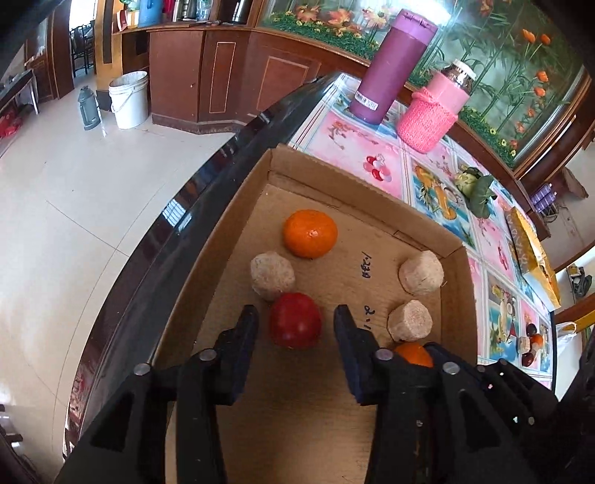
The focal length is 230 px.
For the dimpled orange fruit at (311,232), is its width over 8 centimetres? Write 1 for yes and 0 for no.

0

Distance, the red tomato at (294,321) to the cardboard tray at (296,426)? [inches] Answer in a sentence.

The distance separating the red tomato at (294,321) and the cardboard tray at (296,426) is roughly 2.7 inches.

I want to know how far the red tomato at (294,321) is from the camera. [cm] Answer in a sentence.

The estimated depth of the red tomato at (294,321) from the camera is 11.3 centimetres.

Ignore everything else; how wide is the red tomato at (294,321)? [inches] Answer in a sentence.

Measured across, the red tomato at (294,321) comes to 1.1 inches.

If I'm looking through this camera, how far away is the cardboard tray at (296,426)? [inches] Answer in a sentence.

The range from the camera to the cardboard tray at (296,426) is 4.2 inches.

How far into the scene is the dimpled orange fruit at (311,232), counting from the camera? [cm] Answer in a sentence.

The dimpled orange fruit at (311,232) is at a depth of 14.2 centimetres.

